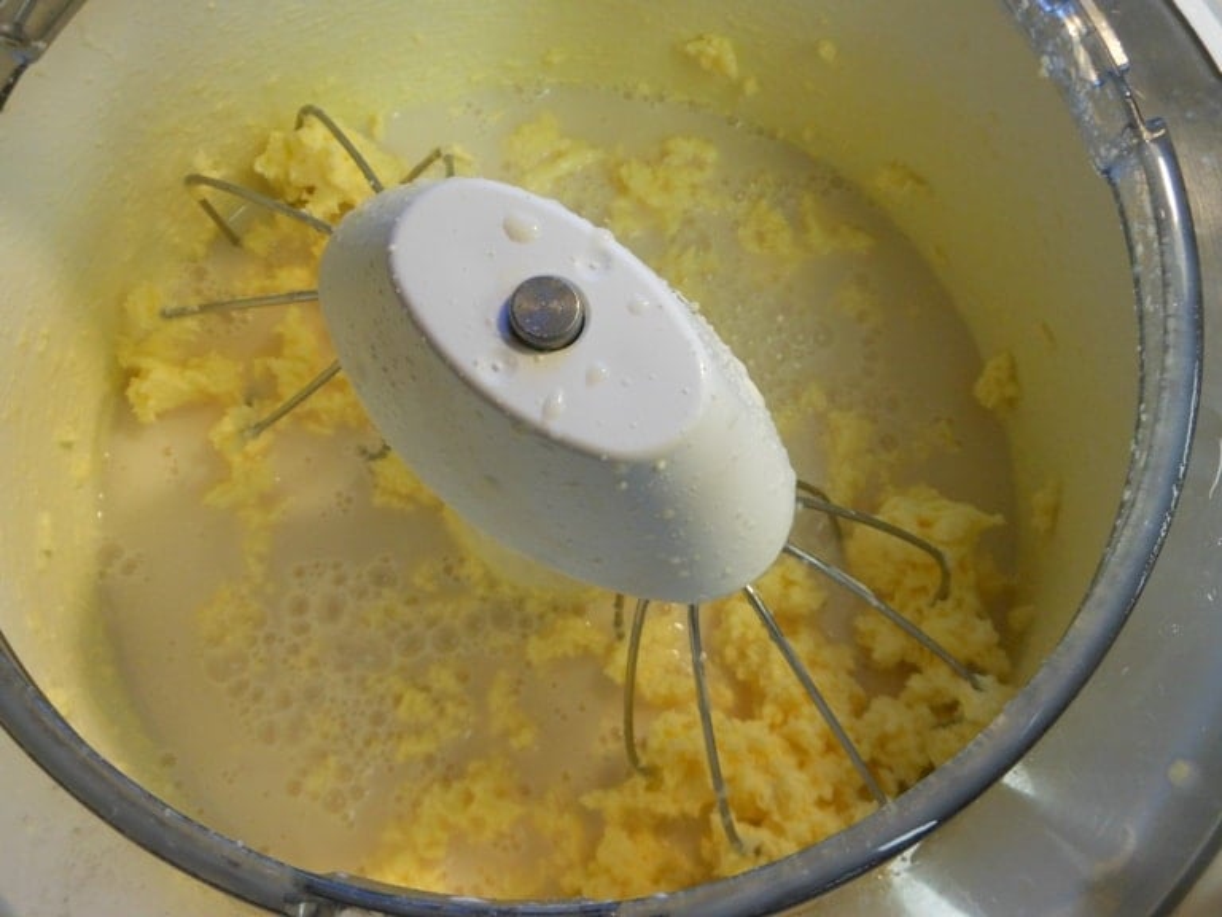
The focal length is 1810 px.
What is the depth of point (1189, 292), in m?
0.418
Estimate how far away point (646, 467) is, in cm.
36.7
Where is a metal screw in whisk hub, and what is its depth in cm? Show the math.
Pixel: (546, 312)
Edge pixels: (509, 311), (584, 316)
Apparent span = sqrt((584 - 509)^2 + (316 - 311)^2) = 75 px
Physical span ≈ 1.5 cm
Depth = focal length * physical span / apparent span = 1810 * 1.5 / 75 = 36.2 cm
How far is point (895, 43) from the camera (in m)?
0.526
